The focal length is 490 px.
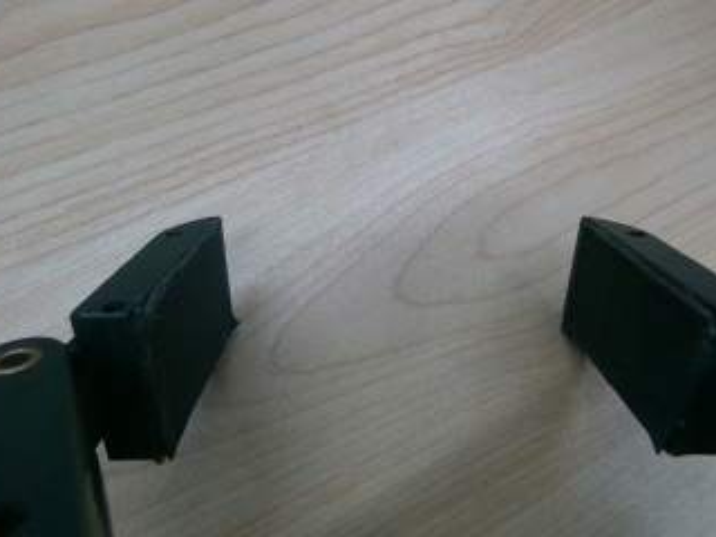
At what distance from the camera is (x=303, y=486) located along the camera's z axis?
90 mm

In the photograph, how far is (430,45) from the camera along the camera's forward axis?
13.7cm

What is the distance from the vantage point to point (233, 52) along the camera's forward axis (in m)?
0.14

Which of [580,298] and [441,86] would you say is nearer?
[580,298]

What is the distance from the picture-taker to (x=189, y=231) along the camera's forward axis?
0.08 meters

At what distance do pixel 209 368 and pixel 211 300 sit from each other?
0.01 m

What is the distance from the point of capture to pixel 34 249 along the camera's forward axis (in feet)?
0.36

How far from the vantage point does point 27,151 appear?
12.1 centimetres

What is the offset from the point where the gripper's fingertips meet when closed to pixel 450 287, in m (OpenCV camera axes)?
(0.013, 0.009, -0.001)

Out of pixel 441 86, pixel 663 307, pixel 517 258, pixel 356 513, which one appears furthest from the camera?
pixel 441 86

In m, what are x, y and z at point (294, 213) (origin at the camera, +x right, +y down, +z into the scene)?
(-0.015, -0.013, 0.115)

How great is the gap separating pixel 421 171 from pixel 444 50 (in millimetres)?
42

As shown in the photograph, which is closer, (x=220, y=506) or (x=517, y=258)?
(x=220, y=506)

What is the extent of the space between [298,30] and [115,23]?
0.05 meters

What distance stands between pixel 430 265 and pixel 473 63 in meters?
0.06

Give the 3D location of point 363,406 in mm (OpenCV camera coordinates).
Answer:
(1, 27, 97)

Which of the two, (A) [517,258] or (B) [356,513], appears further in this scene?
(A) [517,258]

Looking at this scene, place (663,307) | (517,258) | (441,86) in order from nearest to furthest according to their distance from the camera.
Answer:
1. (663,307)
2. (517,258)
3. (441,86)

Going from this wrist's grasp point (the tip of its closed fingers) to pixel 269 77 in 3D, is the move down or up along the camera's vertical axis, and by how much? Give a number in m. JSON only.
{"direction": "up", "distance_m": 0.047}

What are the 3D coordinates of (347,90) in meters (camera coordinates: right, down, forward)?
(-0.003, -0.048, 0.130)

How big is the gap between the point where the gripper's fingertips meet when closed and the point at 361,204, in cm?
1.5

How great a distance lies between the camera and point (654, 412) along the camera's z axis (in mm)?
72

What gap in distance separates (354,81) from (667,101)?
0.280 feet

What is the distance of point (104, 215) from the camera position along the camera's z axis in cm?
11.4

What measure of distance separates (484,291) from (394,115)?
53 mm

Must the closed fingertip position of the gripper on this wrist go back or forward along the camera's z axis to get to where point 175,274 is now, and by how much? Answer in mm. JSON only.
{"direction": "back", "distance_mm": 35}

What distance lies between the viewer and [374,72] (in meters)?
0.13
